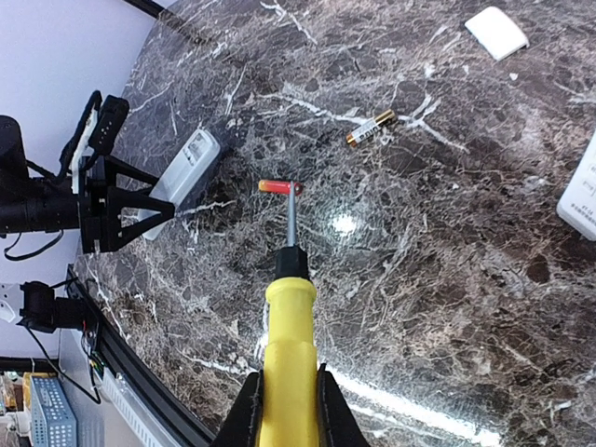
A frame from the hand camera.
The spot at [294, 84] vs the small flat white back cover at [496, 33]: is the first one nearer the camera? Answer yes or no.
No.

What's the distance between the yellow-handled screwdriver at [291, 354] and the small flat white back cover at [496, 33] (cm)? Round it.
Roughly 26 centimeters.

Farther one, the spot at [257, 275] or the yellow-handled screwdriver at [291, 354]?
The spot at [257, 275].

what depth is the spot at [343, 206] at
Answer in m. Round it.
Roughly 0.24 meters.

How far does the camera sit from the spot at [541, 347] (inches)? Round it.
Roughly 5 inches.

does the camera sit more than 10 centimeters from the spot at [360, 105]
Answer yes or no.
Yes.

